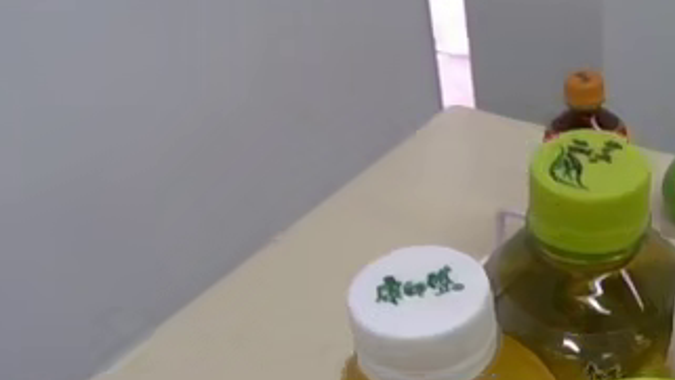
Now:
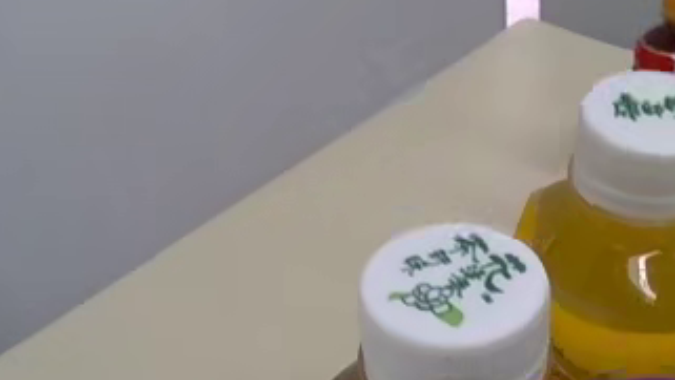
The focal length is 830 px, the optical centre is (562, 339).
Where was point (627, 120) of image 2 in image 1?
[389, 305]
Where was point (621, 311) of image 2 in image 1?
out of view
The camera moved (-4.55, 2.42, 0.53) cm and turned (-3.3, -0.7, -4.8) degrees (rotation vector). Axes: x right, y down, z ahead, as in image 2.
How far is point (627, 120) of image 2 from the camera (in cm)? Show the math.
In image 1: (389, 305)
Lens distortion: small
With the camera's turn undone = (389, 305) rotated by (3.3, 0.7, 4.8) degrees = (404, 243)
Shift in x = 404 - 627 = -223 px
Pixels from centre = 404 - 562 = -158 px
Depth = (focal length * move right - pixels from centre * move ahead) / shift = (830 * (-4.55) - (-158) * 0.53) / (-223) = (-3776.5 - (-83.74)) / (-223) = -3692.76 / (-223) = 16.6 cm
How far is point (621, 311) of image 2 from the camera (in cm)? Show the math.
In image 1: out of view, so can't triangulate
Depth by eye ~ 17.7 cm
